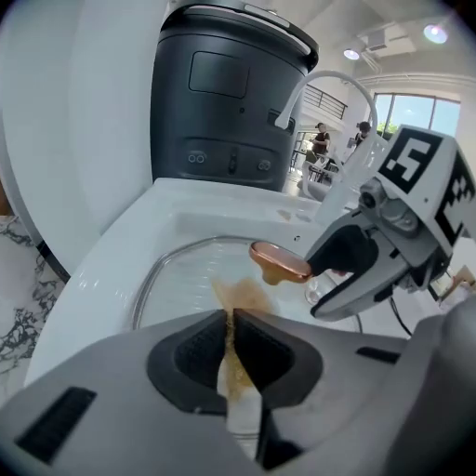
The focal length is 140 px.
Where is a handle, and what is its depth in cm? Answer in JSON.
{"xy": [280, 261], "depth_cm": 13.5}
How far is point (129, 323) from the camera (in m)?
0.11
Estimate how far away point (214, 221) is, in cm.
28.4
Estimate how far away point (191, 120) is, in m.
0.32
